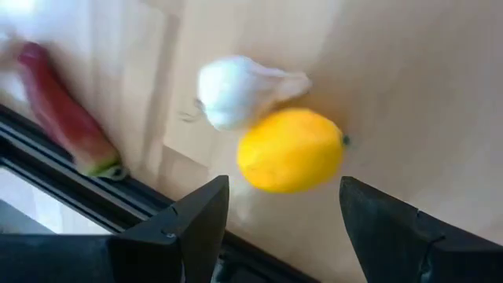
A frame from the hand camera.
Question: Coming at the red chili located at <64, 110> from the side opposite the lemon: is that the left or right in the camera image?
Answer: left

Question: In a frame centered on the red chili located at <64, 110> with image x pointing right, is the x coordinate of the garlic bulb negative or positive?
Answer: positive

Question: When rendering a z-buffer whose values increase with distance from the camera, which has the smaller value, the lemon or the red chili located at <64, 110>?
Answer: the lemon

